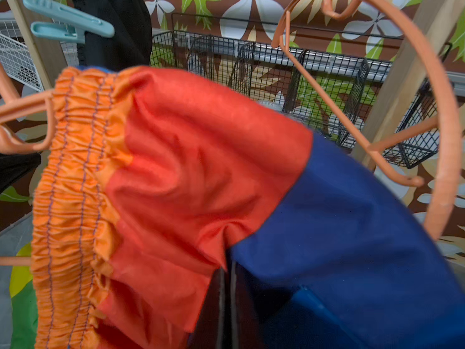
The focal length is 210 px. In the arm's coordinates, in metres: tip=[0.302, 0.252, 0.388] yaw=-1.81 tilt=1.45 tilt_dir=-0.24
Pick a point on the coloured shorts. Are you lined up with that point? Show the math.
Coloured shorts: at (200, 168)
Where the gripper would land if it went straight down: (233, 282)
Offset right in the image ~ -0.016 m
Offset up in the image ~ 0.015 m
Image right, in the arm's axes = (cos(yaw), sin(yaw)) = (cos(-1.81), sin(-1.81)) = (-0.237, -0.972)
Image up, in the arm's axes = (-sin(yaw), cos(yaw)) = (0.972, -0.237)
Move = offset right * image right + offset up * image up = -0.016 * (-0.237, -0.972) + 0.015 * (0.972, -0.237) = (0.018, 0.012) m
Goal = tip + move = (0.302, 0.252) + (0.018, 0.012) = (0.320, 0.264) m
Distance to move = sqrt(0.018**2 + 0.012**2) = 0.022 m
Lined up (within 0.02 m)? 0.022 >= 0.02, so no
